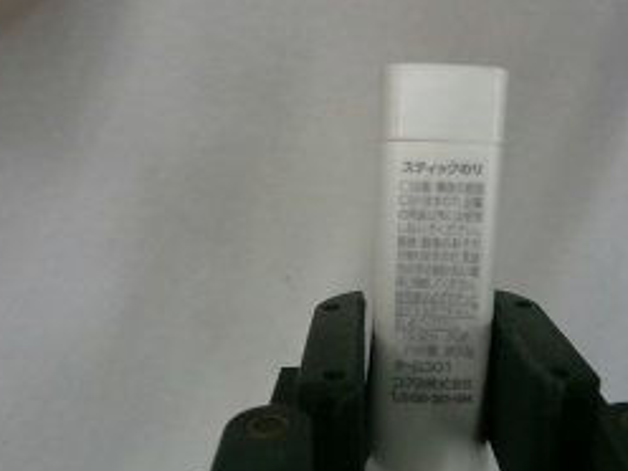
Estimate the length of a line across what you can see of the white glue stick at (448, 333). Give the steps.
True size ≈ 1.7 cm
Edge pixels: (374, 330), (490, 336)
Size in the image = sqrt((490 - 374)^2 + (336 - 330)^2) = 116 px
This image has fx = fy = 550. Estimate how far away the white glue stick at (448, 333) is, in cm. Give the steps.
Depth = focal length * true size / size in the image = 550 * 1.7 / 116 = 8.1 cm
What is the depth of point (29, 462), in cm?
14.8
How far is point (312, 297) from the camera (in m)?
0.163
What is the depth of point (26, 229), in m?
0.146
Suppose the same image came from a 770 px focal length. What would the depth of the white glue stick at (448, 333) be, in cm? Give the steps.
Depth = focal length * true size / size in the image = 770 * 1.7 / 116 = 11.3 cm
